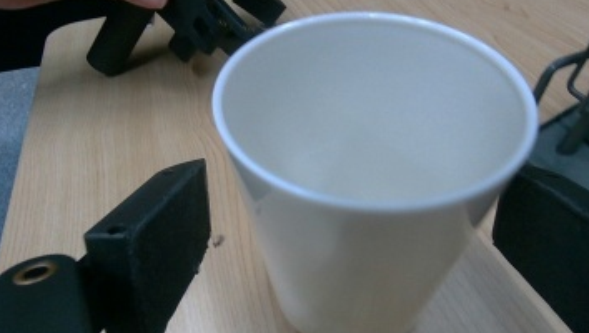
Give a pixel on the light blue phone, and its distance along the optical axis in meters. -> Not in the image
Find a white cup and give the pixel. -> (375, 172)
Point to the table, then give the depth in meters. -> (105, 157), 0.221 m
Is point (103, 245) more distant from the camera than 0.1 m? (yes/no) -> No
